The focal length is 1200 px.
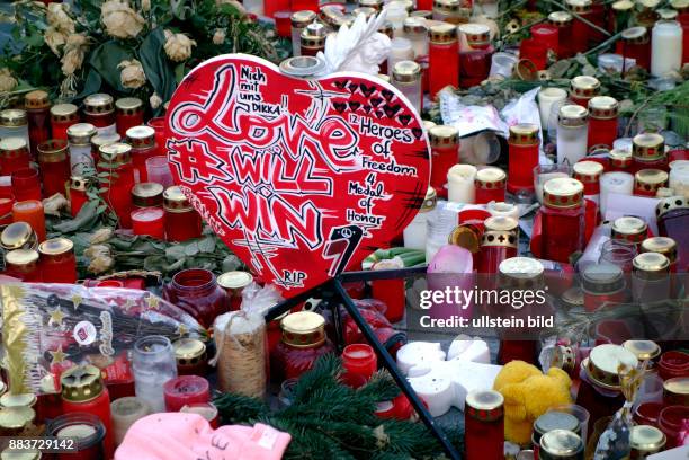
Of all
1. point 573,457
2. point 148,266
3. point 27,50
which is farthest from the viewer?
point 27,50

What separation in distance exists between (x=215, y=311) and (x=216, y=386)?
8.1 inches

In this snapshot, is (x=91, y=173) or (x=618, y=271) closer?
(x=618, y=271)

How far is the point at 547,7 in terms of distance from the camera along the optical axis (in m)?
3.75

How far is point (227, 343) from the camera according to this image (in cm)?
208

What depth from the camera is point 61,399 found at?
77.2 inches

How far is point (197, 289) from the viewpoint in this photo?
90.1 inches

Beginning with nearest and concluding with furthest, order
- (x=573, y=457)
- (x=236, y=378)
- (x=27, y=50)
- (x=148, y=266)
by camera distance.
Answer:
(x=573, y=457) < (x=236, y=378) < (x=148, y=266) < (x=27, y=50)

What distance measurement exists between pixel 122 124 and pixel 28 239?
2.31ft

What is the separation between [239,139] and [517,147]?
1.04 meters

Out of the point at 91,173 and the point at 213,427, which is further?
the point at 91,173

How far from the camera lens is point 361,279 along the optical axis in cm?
207

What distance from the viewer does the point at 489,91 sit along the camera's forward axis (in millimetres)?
3238

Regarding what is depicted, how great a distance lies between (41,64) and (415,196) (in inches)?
69.3

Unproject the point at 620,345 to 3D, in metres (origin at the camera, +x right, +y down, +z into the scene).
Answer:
(0.48, 0.20, 2.07)

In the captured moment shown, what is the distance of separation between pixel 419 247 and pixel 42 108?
111 cm

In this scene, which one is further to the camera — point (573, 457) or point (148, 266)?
point (148, 266)

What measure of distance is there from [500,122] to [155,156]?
88cm

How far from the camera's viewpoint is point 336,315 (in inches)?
83.7

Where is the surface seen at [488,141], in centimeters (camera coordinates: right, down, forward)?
(36, -22, 303)

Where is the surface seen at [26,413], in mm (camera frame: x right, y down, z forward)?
(-501, 288, 1890)

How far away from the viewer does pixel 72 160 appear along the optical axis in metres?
2.93

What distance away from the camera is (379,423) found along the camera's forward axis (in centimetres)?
193
